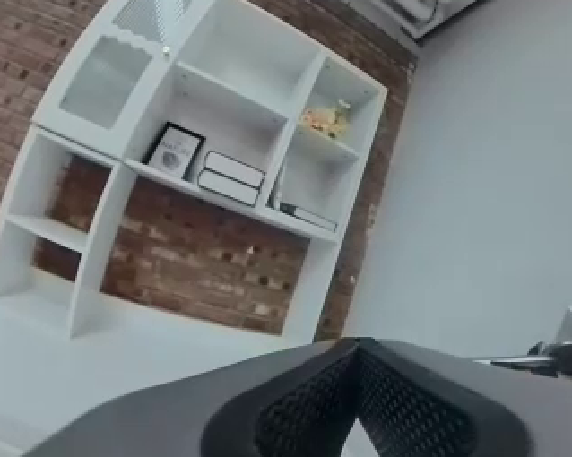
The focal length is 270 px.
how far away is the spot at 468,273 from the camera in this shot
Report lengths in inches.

Approximately 30.3 inches

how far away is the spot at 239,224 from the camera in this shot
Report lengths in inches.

Approximately 44.2 inches

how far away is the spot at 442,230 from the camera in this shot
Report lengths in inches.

Approximately 36.5 inches

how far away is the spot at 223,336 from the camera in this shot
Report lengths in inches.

Approximately 40.5 inches

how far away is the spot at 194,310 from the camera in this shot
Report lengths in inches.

Approximately 42.5 inches

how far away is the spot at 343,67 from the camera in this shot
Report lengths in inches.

Approximately 35.8 inches

